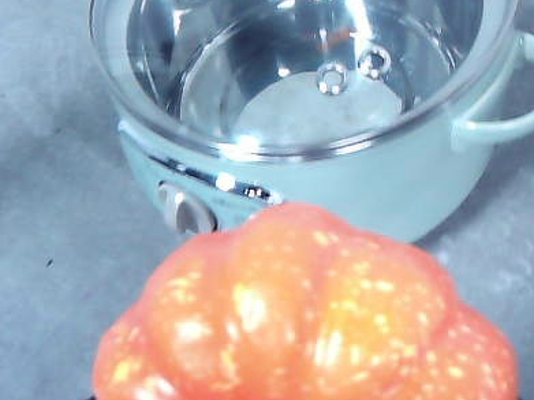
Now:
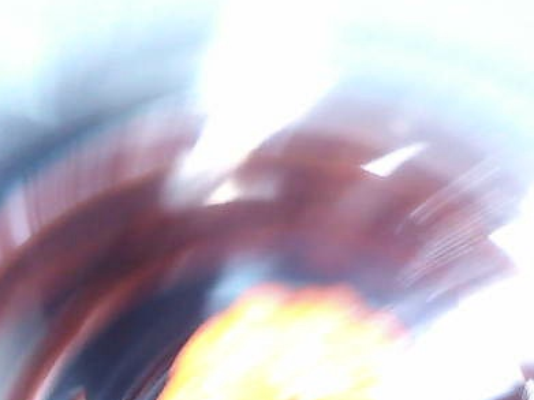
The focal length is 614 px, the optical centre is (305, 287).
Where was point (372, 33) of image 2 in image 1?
out of view
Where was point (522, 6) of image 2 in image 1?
out of view
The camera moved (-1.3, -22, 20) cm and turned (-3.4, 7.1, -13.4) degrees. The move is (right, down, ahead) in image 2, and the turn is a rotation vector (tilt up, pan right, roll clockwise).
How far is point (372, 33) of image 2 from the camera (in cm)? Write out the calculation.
In image 1: out of view, so can't triangulate
Estimated depth ≈ 35.7 cm
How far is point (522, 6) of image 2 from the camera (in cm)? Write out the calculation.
In image 1: out of view, so can't triangulate
Estimated depth ≈ 37.4 cm
